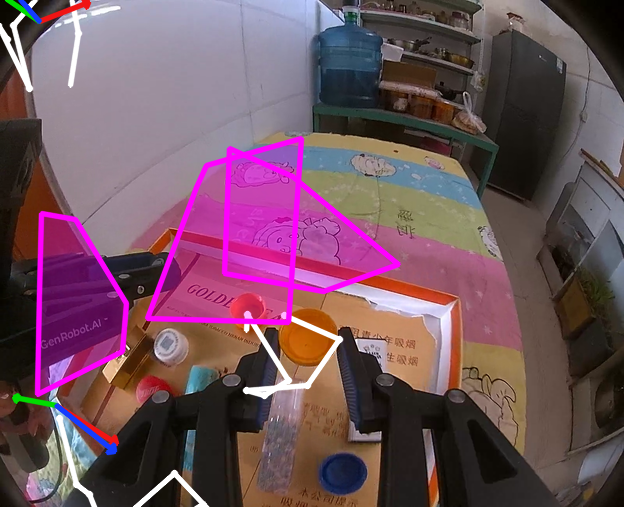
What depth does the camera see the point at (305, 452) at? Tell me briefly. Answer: 125mm from the camera.
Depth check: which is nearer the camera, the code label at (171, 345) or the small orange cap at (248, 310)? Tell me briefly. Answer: The code label is closer.
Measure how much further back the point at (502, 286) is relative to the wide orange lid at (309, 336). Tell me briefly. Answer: The gap is 97mm.
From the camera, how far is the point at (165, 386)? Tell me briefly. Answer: Close to 145mm.
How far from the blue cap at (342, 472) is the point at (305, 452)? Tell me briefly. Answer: Best guess: 29mm.
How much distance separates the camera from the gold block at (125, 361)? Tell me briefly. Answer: It's roughly 146mm from the lens.
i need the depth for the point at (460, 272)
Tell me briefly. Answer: Its depth is about 231mm.
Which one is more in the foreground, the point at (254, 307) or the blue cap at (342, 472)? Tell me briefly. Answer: The blue cap at (342, 472), I think.
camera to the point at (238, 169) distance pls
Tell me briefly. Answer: 404mm, roughly.
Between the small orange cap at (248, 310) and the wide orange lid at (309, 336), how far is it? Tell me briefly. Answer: That's roughly 96mm.
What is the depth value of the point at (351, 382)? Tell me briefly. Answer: It's about 81mm away.
